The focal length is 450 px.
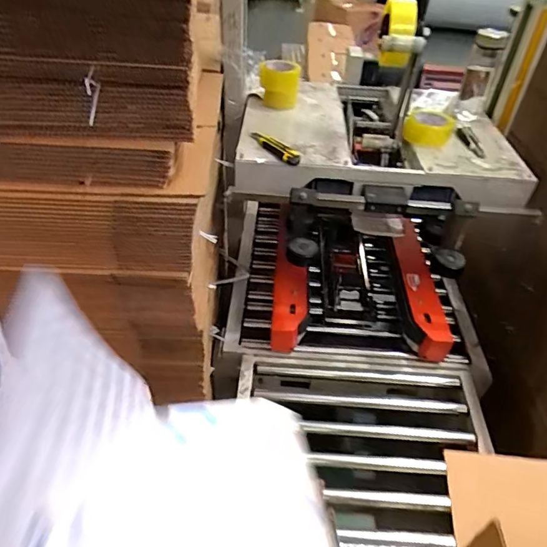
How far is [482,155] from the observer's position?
45.05 inches

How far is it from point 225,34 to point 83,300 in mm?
1000

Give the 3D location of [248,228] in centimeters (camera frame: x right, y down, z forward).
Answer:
(-10.5, -19.1, 191.6)

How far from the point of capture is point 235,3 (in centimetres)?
133.0

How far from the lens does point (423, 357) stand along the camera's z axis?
4.259ft

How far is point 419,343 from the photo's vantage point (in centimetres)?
130.0

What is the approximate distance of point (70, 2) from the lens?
0.61 m

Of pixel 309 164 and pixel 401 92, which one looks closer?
pixel 309 164

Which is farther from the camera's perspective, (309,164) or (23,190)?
(309,164)

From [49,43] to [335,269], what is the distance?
115.1 centimetres

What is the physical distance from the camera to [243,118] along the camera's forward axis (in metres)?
1.43

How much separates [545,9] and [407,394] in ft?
3.55

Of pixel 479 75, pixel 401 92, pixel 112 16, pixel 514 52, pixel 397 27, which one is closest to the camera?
pixel 112 16

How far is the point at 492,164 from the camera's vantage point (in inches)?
43.72

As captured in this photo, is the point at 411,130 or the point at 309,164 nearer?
the point at 309,164

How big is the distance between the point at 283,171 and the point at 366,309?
570 mm

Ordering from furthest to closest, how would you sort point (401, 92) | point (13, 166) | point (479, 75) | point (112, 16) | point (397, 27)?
1. point (401, 92)
2. point (479, 75)
3. point (397, 27)
4. point (13, 166)
5. point (112, 16)

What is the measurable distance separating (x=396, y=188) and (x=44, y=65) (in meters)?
0.79

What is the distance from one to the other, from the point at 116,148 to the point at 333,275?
1007mm

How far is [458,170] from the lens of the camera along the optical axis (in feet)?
3.58

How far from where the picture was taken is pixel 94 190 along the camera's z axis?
758 mm

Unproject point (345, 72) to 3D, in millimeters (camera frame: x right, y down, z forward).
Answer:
(426, -1185, 2649)

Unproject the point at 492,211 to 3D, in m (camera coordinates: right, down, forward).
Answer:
(0.536, -0.150, 1.096)
